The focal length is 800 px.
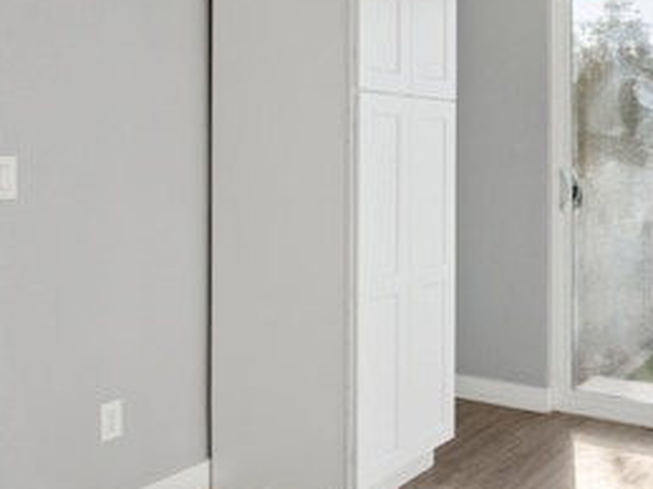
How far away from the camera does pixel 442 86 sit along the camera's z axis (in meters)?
3.10

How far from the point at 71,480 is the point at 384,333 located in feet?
3.54

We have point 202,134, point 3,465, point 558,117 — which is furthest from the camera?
point 558,117

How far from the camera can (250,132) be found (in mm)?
2964

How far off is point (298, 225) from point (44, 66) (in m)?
0.95

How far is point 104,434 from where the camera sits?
2841 mm

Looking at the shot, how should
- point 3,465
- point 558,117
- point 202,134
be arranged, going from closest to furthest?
1. point 3,465
2. point 202,134
3. point 558,117

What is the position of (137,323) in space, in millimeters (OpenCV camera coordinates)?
(-622, 257, 2915)

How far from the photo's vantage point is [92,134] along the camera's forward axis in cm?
270

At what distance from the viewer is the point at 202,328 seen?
10.3 ft

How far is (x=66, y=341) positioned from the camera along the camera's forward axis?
2707 mm

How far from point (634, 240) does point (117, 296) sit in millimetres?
2261

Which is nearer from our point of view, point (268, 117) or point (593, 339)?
point (268, 117)

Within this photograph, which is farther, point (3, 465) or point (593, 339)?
point (593, 339)

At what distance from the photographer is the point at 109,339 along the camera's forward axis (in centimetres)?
283

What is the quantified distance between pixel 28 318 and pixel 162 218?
1.85 ft

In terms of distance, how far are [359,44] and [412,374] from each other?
4.10 ft

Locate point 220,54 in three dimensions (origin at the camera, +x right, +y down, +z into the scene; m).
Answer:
(-0.38, -0.71, 3.01)

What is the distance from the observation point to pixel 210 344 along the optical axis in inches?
125

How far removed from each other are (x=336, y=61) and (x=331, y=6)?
0.63 ft

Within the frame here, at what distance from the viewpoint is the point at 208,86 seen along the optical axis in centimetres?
307

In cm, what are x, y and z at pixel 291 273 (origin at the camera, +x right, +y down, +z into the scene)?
(-11, 9, 291)

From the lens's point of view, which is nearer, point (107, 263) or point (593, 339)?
point (107, 263)
